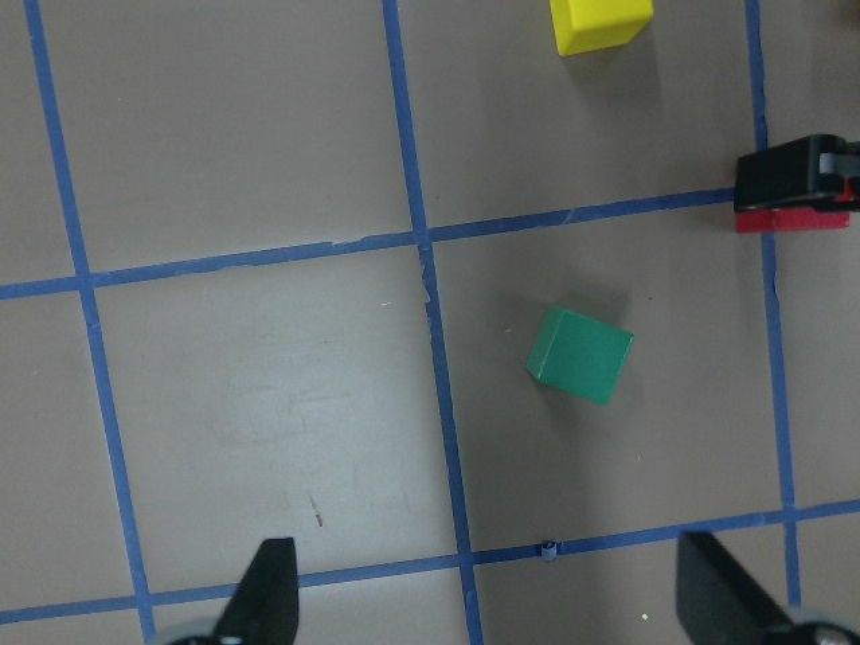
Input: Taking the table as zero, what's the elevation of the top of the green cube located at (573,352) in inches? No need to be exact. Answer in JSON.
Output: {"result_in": 2}
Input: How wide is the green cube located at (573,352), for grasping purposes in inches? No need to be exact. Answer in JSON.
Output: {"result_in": 2}
